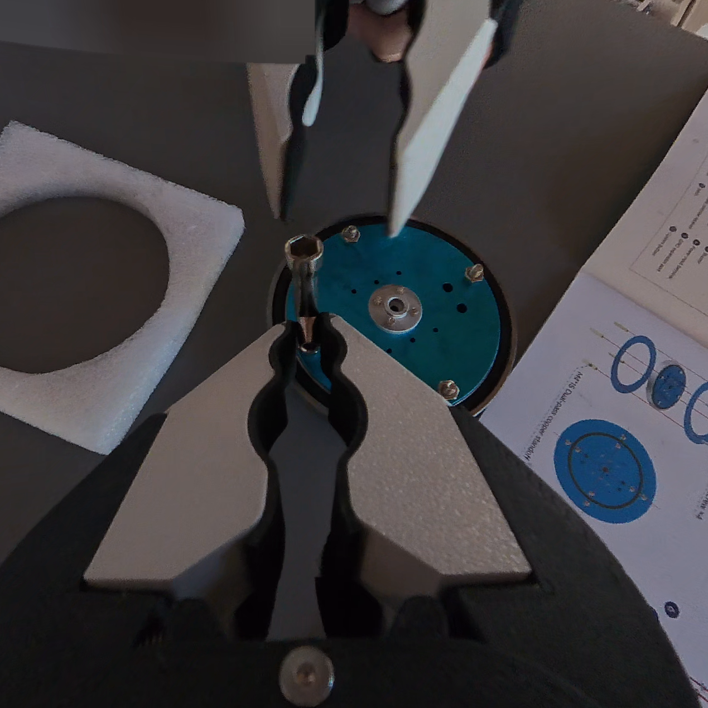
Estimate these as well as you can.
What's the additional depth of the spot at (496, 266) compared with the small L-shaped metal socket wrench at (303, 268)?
95 millimeters
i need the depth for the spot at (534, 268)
221 millimeters
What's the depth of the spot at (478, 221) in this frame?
227 millimeters
